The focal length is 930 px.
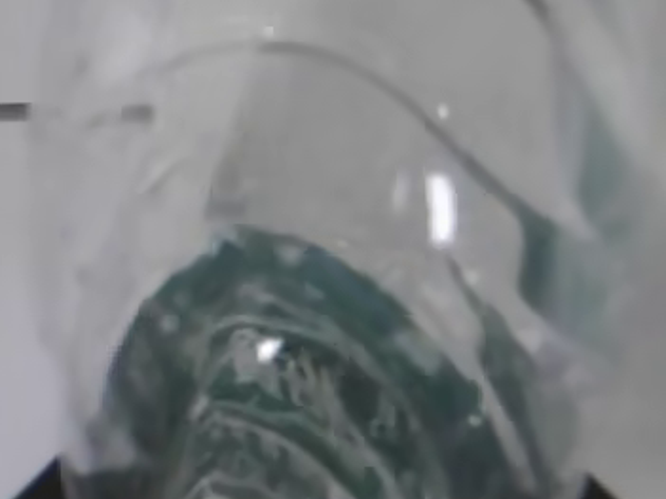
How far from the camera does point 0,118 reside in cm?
39.9

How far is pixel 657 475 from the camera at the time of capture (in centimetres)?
25.8

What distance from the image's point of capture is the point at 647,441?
10.18 inches

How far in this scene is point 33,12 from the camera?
393 mm

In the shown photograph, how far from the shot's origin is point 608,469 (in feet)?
0.883
